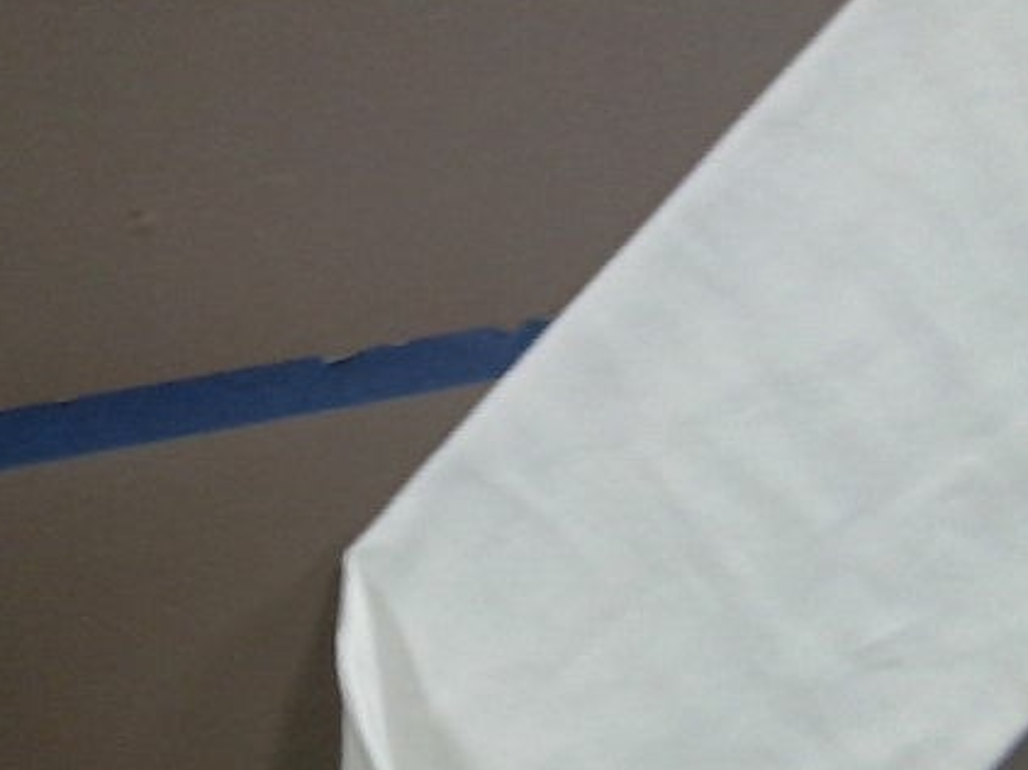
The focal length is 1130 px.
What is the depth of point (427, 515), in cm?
20.7
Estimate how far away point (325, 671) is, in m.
0.20
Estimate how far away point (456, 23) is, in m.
0.21
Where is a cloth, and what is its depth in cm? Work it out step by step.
Position in the image: (883, 427)
Endpoints: (562, 315), (1023, 727)
Size in pixels = √((1023 - 562)² + (727 - 315)²) = 618 px
Physical size ≈ 12.8 cm
Distance from the camera = focal length × physical size / size in pixels = 1130 × 12.8 / 618 = 23.4 cm
